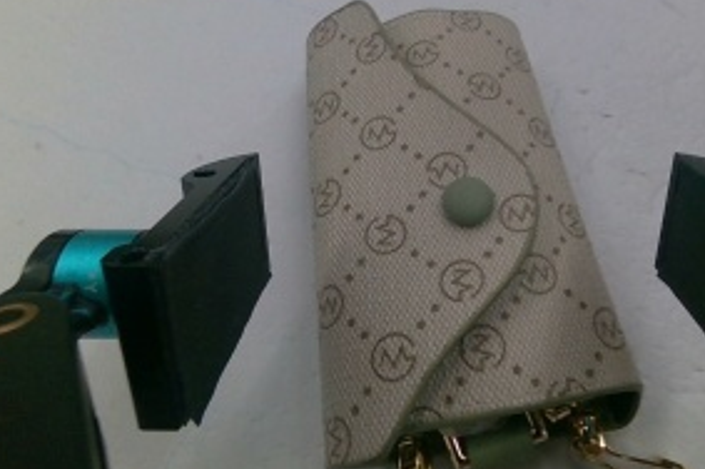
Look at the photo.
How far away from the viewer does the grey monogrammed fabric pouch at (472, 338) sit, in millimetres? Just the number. 103
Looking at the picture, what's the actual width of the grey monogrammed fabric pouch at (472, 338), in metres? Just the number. 0.060
